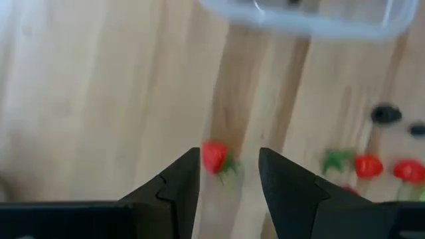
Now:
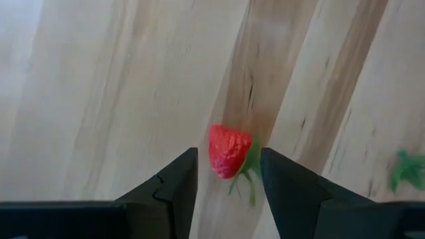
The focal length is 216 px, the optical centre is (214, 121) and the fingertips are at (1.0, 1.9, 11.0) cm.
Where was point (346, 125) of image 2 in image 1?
[290, 136]
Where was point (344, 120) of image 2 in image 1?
[288, 133]
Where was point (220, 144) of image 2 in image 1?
[208, 155]
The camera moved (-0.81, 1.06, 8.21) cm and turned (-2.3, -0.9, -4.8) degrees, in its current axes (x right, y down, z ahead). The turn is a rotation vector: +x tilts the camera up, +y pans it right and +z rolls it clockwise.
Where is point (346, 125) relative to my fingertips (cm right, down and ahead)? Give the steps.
Match in image 1: (290, 136)
Lens distortion: small
Without the rotation = (290, 136) rotated by (2.3, 0.9, 4.8) degrees = (292, 134)
Disparity in x = 292 - 346 = -54 px
Pixels from centre = 292 - 214 = 78 px
Depth = (focal length · move right - pixels from centre · move ahead) / disparity = (216 · (-0.81) - 78 · 8.21) / (-54) = (-174.96 - 640.38) / (-54) = -815.34 / (-54) = 15.1 cm
Right of the camera = (x - centre x) · depth / focal length = (346 - 214) · 15.1 / 216 = 9.2 cm
Down from the camera = (y - centre y) · depth / focal length = (125 - 121) · 15.1 / 216 = 0.3 cm
From the fingertips = (right, down, depth) - fingertips = (9.2, 0.3, 15.1) - (1.0, 1.9, 11.0) = (8.2, -1.6, 4.1) cm
Is that point where the fingertips would close? no
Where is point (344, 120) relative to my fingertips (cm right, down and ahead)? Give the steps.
Match in image 1: (288, 133)
Lens distortion: small
Without the rotation = (288, 133) rotated by (2.3, 0.9, 4.8) degrees = (291, 131)
Disparity in x = 291 - 344 = -53 px
Pixels from centre = 291 - 214 = 77 px
Depth = (focal length · move right - pixels from centre · move ahead) / disparity = (216 · (-0.81) - 77 · 8.21) / (-53) = (-174.96 - 632.17) / (-53) = -807.13 / (-53) = 15.2 cm
Right of the camera ≈ 9.3 cm
Down from the camera ≈ -0.1 cm
From the fingertips = (right, down, depth) - fingertips = (9.3, -0.1, 15.2) - (1.0, 1.9, 11.0) = (8.3, -2.0, 4.2) cm
Is that point where the fingertips would close? no
